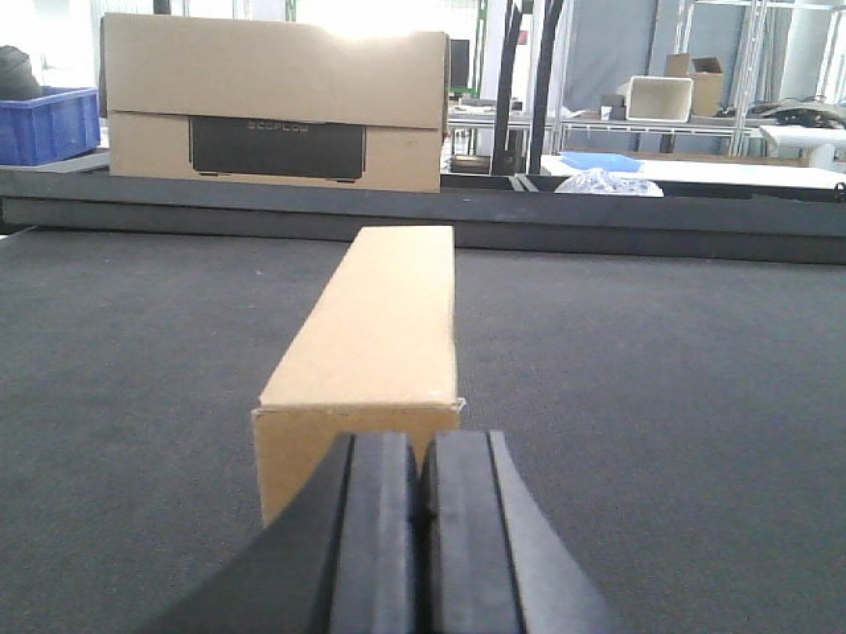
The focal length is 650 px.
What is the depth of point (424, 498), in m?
0.095
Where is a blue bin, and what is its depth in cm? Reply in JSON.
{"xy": [46, 126], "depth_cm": 155.0}
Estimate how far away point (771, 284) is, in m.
0.820
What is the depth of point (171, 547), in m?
0.329
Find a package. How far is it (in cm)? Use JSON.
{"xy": [377, 332], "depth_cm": 21.5}
